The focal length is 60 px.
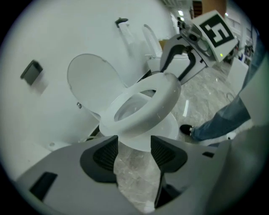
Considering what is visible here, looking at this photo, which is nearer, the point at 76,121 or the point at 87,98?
the point at 87,98

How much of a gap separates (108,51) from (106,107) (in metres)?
0.68

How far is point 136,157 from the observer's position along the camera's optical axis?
0.55 metres

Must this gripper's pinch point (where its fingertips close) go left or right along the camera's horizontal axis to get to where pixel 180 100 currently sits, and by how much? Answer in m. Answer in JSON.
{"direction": "right", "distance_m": 0.638}

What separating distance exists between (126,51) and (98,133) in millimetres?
1322

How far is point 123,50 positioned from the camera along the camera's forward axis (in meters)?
0.70

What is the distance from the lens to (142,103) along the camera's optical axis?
0.47 meters

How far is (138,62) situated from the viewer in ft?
3.31

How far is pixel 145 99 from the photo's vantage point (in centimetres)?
44.7

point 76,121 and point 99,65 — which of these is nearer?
point 99,65

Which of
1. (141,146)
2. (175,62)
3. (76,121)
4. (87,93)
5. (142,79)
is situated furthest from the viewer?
(142,79)

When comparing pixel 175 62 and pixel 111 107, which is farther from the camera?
pixel 175 62

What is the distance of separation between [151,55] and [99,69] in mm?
843

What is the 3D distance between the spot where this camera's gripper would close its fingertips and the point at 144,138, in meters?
0.24

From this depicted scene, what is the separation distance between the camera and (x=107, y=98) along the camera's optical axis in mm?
463

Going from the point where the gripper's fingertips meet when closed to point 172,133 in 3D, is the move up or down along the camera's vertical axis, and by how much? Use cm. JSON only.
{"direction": "down", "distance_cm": 7.9}

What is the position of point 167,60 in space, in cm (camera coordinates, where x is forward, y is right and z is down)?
(12.7, 8.3, -11.6)

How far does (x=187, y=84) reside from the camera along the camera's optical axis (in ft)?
2.88

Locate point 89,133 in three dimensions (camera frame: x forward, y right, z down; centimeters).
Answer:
(76.7, -64.5, 40.6)

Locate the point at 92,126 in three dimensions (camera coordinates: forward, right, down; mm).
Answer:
(774, -588, 292)

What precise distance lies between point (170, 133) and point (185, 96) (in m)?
0.80

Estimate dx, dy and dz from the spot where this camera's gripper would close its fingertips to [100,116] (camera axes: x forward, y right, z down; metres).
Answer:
(0.322, -0.250, 0.022)

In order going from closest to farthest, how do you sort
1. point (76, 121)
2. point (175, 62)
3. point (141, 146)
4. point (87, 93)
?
point (141, 146) < point (87, 93) < point (76, 121) < point (175, 62)

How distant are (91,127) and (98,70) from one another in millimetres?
758

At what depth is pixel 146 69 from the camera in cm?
125.7

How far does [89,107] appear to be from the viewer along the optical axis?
384mm

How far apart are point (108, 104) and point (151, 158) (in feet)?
2.09
